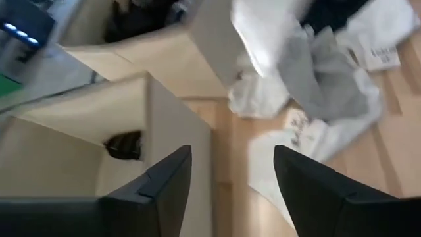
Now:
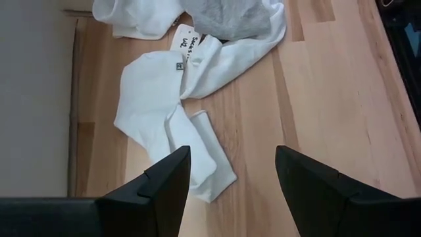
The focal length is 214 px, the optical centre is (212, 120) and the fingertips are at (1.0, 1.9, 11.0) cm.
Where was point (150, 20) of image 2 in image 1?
[266, 105]
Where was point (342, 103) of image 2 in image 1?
out of view
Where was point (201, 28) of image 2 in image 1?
[310, 113]
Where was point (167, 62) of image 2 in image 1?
[285, 140]
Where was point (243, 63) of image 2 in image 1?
[347, 138]
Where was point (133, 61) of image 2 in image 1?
[257, 137]
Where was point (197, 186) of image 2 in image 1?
out of view
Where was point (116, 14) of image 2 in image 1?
[244, 106]
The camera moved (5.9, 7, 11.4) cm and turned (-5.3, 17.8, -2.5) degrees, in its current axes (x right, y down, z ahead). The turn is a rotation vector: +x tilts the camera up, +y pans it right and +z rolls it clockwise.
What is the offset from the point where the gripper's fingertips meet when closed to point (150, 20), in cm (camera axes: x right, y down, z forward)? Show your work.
In image 1: (266, 105)
Lens distortion: small
Corrected for the turn = (266, 105) rotated by (5.3, -17.8, 2.5) degrees = (200, 86)
Disparity in y = 86 - 20 = 66 px
Pixels from centre = 86 - 120 = -34 px
Depth = (focal length * move down - pixels from centre * move ahead) / disparity = (214 * 7 - (-34) * 11.4) / 66 = (1498 - (-387.6)) / 66 = 1885.6 / 66 = 28.6 cm
Right of the camera = (x - centre x) * depth / focal length = (150 - 212) * 28.6 / 214 = -8.3 cm
Down from the camera = (y - centre y) * depth / focal length = (20 - 120) * 28.6 / 214 = -13.4 cm
Offset = (right, down, depth) - fingertips = (-8.3, -13.4, 28.6) - (1.0, 1.9, 11.0) = (-9.3, -15.3, 17.6) cm
Is that point where the fingertips would close? no
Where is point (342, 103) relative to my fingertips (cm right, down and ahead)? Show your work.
In image 1: out of view, so can't triangulate
Estimated depth ~ 23.8 cm
Right of the camera = (x - centre x) * depth / focal length = (342 - 212) * 23.8 / 214 = 14.5 cm
Down from the camera = (y - centre y) * depth / focal length = (103 - 120) * 23.8 / 214 = -1.9 cm
Offset = (right, down, depth) - fingertips = (14.5, -1.9, 23.8) - (1.0, 1.9, 11.0) = (13.5, -3.8, 12.8) cm
Is that point where the fingertips would close? no
